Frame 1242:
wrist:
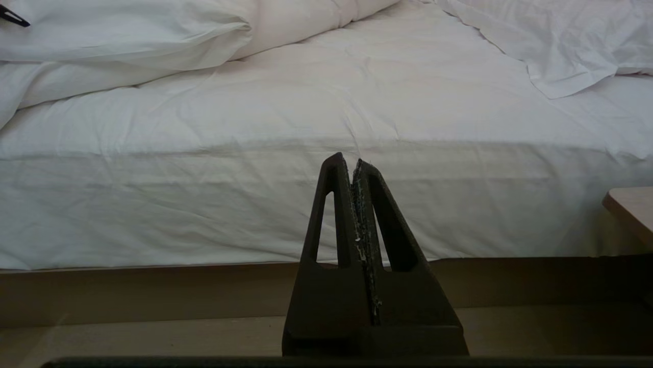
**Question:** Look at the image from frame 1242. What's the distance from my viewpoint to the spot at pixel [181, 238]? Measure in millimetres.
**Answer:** 551

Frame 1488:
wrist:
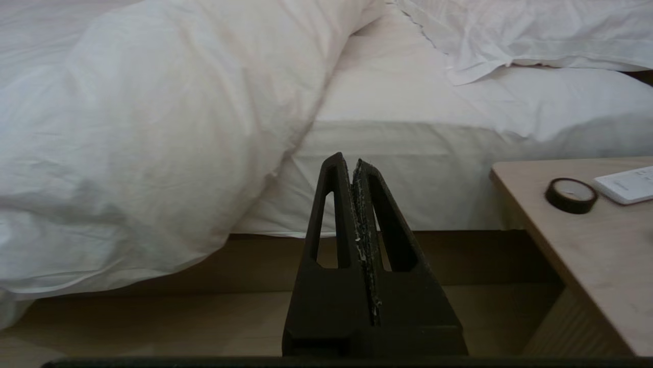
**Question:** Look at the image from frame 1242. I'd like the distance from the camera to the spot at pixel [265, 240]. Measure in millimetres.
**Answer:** 544

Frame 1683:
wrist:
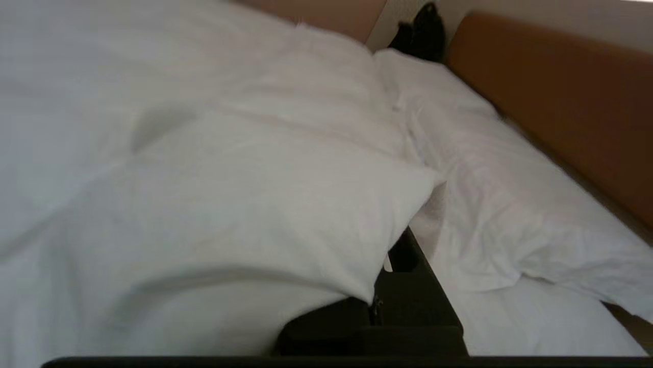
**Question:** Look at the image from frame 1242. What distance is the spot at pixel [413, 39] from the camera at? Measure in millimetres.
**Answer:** 772

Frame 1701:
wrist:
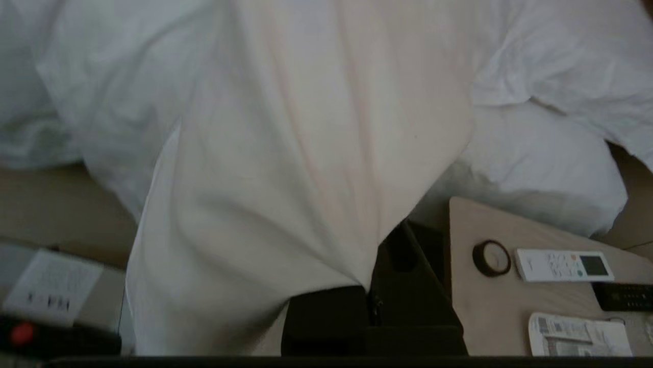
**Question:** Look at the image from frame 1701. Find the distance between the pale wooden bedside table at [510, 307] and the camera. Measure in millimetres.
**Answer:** 491

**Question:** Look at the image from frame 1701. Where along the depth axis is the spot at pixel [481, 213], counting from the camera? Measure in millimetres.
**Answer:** 551

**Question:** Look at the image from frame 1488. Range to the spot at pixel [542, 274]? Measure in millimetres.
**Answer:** 904

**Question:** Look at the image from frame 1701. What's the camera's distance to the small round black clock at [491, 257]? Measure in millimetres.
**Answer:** 506

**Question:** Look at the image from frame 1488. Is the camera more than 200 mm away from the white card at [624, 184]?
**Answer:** Yes.

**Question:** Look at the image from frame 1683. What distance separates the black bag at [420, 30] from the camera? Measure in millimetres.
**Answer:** 1901

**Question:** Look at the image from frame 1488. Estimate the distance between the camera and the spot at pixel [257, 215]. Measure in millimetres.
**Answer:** 607

